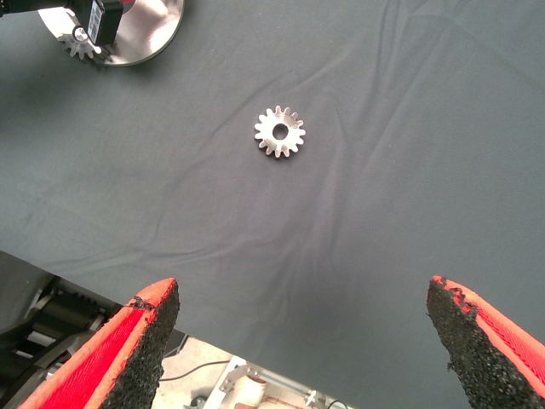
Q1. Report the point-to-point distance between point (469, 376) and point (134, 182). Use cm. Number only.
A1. 33.1

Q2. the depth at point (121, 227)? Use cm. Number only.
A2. 34.4

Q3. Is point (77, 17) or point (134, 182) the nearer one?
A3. point (77, 17)

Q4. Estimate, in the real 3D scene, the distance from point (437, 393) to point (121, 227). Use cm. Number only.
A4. 43.2

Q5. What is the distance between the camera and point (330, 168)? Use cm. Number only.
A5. 36.2

